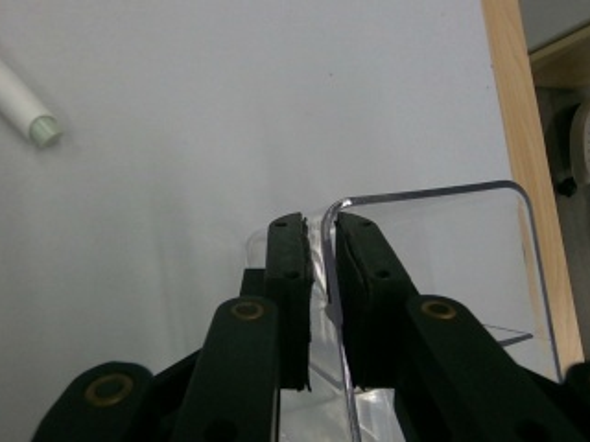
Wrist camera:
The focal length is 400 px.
(1) At what distance from the camera does the point at (x=181, y=150) appear?
Solution: about 7.0 inches
(2) Determine whether the point at (x=0, y=155) or the point at (x=236, y=45) is closer to the camera.
Solution: the point at (x=0, y=155)
(3) What's the camera depth reading for the point at (x=117, y=207)?
Solution: about 6.3 inches
